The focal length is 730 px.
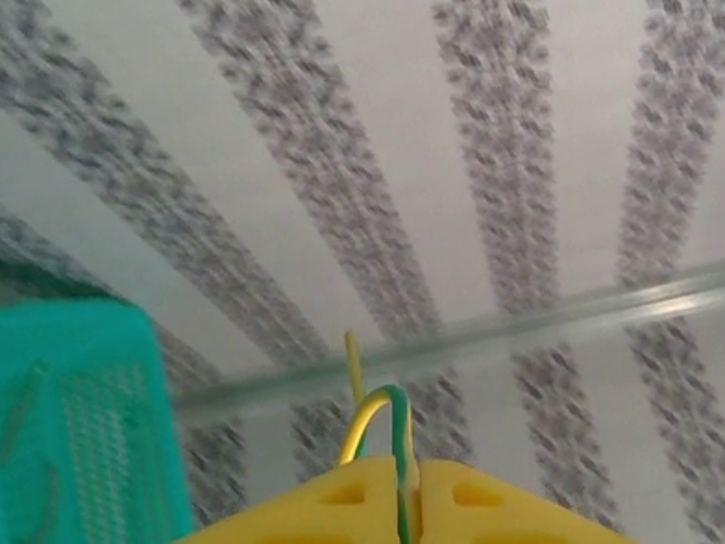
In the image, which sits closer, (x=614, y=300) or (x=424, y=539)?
(x=424, y=539)

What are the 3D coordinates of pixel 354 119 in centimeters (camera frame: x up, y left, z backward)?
(10.7, 0.5, -50.6)

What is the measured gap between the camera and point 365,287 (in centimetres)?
73.6

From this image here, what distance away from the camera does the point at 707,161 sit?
61.5 centimetres

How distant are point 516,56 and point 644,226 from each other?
309 mm

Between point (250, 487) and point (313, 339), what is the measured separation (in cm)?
19.0

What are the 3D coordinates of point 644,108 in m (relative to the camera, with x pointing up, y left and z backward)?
(0.125, -0.216, -0.539)

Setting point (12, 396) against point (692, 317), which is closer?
point (12, 396)

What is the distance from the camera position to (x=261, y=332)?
792 mm

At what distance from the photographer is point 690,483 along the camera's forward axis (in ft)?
2.435

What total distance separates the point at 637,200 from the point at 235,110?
0.383 metres

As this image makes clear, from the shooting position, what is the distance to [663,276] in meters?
0.813

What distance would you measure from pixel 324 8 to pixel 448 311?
462 mm

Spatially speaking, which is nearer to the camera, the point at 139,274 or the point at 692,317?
the point at 139,274

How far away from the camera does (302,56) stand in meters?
0.446

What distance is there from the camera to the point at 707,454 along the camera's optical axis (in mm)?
750

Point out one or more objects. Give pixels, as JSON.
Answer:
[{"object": "cable", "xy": [398, 402]}]

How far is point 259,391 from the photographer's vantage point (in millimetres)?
891
